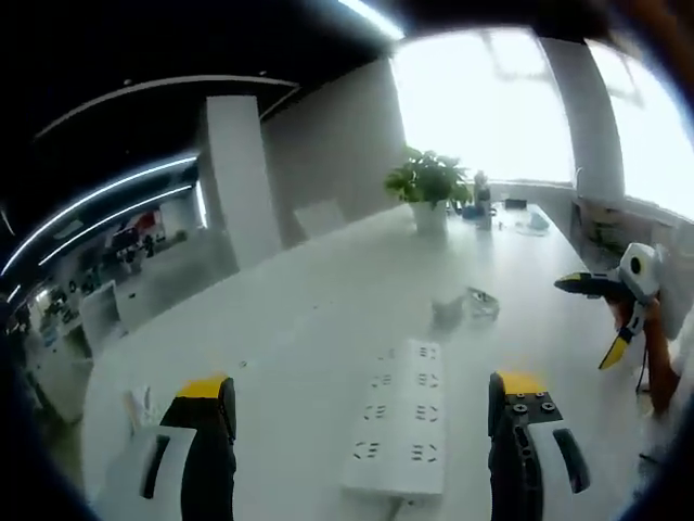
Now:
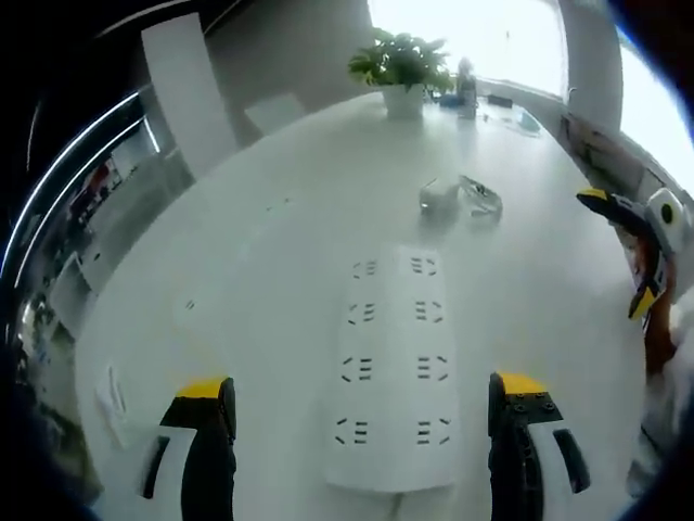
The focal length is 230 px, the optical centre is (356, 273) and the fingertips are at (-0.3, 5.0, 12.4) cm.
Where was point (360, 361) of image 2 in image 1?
[377, 408]
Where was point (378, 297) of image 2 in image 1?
[394, 371]
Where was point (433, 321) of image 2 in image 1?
[430, 386]
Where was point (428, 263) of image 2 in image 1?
[432, 351]
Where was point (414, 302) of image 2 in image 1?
[418, 374]
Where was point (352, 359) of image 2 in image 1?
[372, 406]
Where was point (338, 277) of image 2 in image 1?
[365, 360]
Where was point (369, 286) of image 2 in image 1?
[388, 364]
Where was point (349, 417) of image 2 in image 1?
[365, 441]
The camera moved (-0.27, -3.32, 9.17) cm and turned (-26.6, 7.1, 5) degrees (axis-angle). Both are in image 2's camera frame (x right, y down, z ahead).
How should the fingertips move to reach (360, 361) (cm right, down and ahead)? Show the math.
In image 1: (377, 408)
Lens distortion: too large to triangulate
Depth ~ 15.3 cm
Right of the camera ~ 0.3 cm
Down from the camera ~ 6.2 cm
From the fingertips = (right, down, depth) - fingertips = (0.3, 6.2, 15.3) - (-0.3, 5.0, 12.4) = (0.6, 1.2, 2.9) cm
Between the fingers? no
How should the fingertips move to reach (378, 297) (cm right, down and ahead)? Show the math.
In image 1: (394, 371)
Lens distortion: too large to triangulate
Depth ~ 18.2 cm
Right of the camera = (x - centre x) * depth / focal length = (378 - 356) * 18.2 / 230 = 1.7 cm
Down from the camera = (y - centre y) * depth / focal length = (297 - 273) * 18.2 / 230 = 1.9 cm
From the fingertips = (right, down, depth) - fingertips = (1.7, 1.9, 18.2) - (-0.3, 5.0, 12.4) = (2.0, -3.1, 5.8) cm
Between the fingers? no
